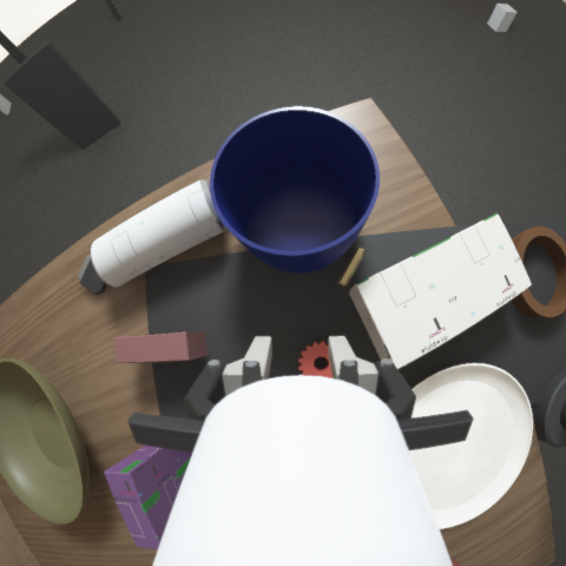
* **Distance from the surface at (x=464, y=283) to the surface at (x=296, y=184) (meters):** 0.180
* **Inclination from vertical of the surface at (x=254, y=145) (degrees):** 1
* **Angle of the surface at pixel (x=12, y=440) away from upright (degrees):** 49
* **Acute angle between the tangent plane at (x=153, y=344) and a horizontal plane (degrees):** 0
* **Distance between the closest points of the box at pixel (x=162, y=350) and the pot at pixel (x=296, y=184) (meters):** 0.083
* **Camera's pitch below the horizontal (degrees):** 80
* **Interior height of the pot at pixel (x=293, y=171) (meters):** 0.089
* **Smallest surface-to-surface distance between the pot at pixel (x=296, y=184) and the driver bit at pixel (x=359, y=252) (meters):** 0.007
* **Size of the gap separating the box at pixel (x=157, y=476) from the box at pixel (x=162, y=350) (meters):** 0.074
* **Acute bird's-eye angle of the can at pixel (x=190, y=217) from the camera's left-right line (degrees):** 24
